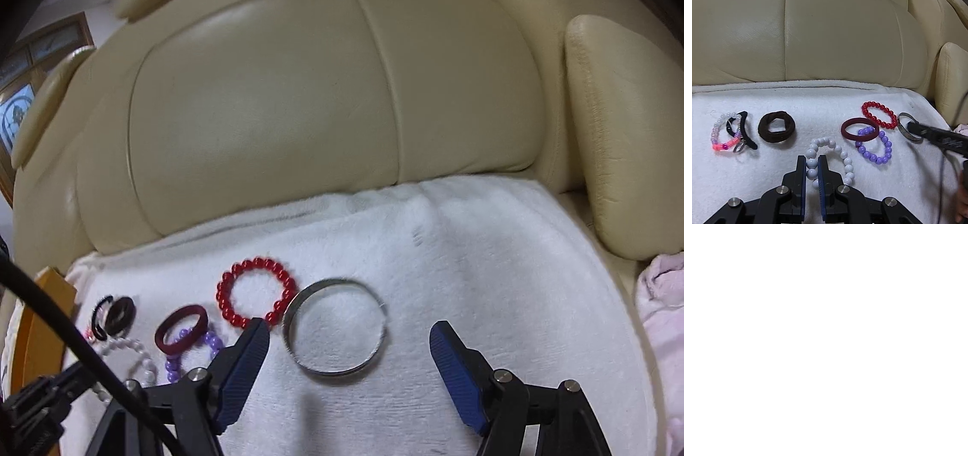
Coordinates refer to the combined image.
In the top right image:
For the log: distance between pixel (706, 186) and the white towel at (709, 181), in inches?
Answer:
0.3 in
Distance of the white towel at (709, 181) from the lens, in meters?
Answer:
0.108 m
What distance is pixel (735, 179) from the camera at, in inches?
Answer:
4.8 in
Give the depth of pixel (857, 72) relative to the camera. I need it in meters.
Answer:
0.298 m
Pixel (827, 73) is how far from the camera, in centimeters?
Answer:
27.3 cm
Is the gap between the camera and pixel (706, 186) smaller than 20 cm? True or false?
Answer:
true
